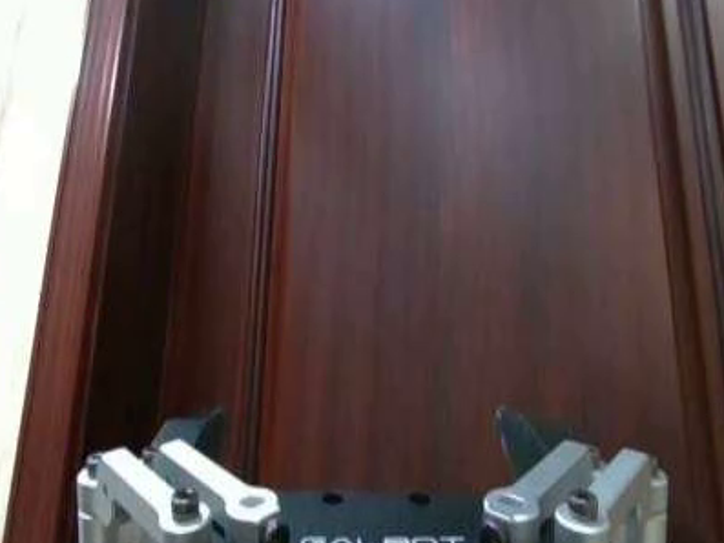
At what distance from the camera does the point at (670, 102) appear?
about 0.483 m

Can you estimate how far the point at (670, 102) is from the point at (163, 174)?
about 0.517 m

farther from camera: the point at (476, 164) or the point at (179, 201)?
the point at (179, 201)

